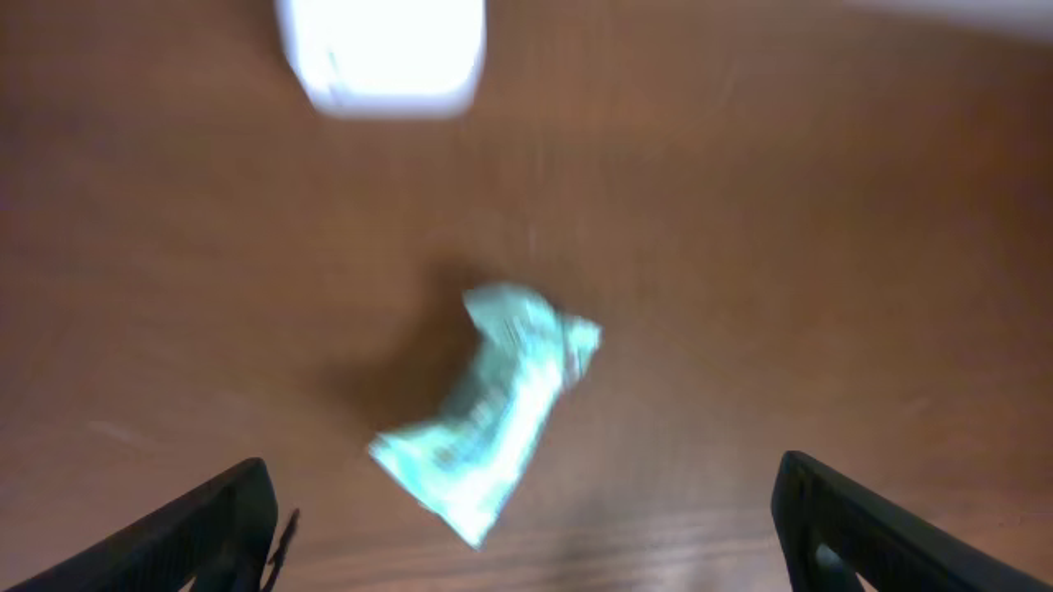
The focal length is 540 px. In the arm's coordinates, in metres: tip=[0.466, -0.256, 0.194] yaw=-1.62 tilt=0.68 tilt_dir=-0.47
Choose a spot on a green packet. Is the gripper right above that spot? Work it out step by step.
Green packet: pixel (454, 457)
Where the gripper would land: (409, 414)
Error right in the image ≈ 0.014 m
Error up in the image ≈ -0.014 m
Image right, in the arm's axes = (cos(yaw), sin(yaw)) = (cos(-1.62), sin(-1.62)) = (-0.049, -0.999)
Image up, in the arm's axes = (-sin(yaw), cos(yaw)) = (0.999, -0.049)
Move = error right · image right + error up · image up = 0.014 · (-0.049, -0.999) + (-0.014) · (0.999, -0.049) = (-0.015, -0.013) m
Goal = tip + move = (0.466, -0.256) + (-0.015, -0.013) = (0.451, -0.269) m
Distance to move = √((-0.015)² + (-0.013)²) = 0.01985 m
Lined up (within 0.02 m)? 0.01985 < 0.02, so yes
